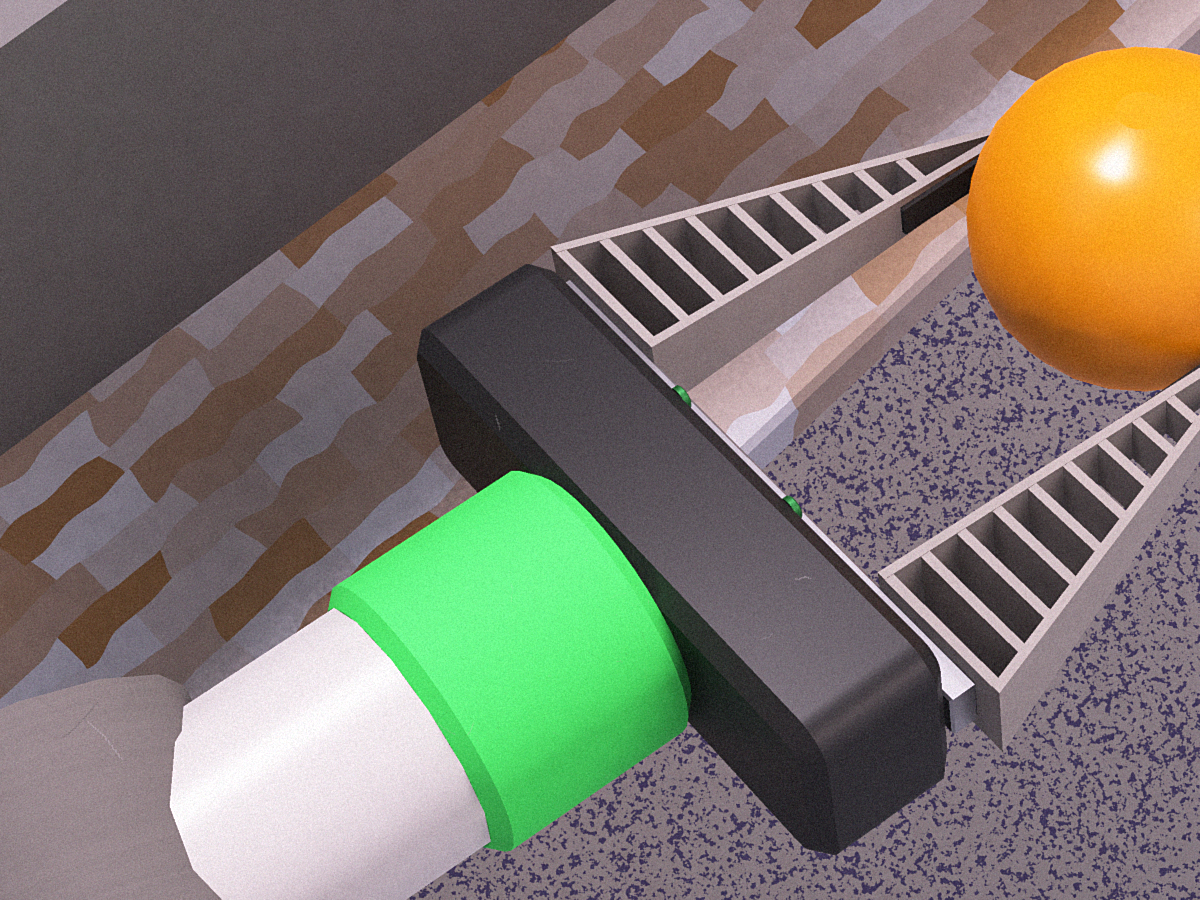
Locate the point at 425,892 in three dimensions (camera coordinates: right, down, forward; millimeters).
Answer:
(-73, 186, 1399)

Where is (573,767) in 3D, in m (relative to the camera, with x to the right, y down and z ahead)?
(-0.005, 0.057, 0.596)

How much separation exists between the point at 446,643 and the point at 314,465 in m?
0.172

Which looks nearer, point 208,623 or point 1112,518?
point 1112,518

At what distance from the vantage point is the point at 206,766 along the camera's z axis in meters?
0.580

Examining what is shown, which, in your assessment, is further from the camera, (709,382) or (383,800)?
(709,382)

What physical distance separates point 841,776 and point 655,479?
6.7 cm

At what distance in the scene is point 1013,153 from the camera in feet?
2.092

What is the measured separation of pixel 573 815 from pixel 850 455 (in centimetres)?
20.1

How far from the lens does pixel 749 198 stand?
0.667 m

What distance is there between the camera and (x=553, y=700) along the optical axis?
0.589 m

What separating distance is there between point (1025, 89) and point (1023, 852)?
67.9 cm

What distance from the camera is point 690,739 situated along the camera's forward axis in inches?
55.90

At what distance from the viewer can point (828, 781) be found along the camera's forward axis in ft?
1.904

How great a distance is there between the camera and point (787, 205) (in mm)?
665

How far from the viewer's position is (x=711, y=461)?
2.004 feet

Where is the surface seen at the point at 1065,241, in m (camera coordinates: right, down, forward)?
(0.087, -0.039, 0.626)

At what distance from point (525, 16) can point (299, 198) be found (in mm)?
66

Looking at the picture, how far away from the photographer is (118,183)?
2.222 ft

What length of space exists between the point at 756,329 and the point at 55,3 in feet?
0.505

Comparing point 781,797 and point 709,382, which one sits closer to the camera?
point 781,797
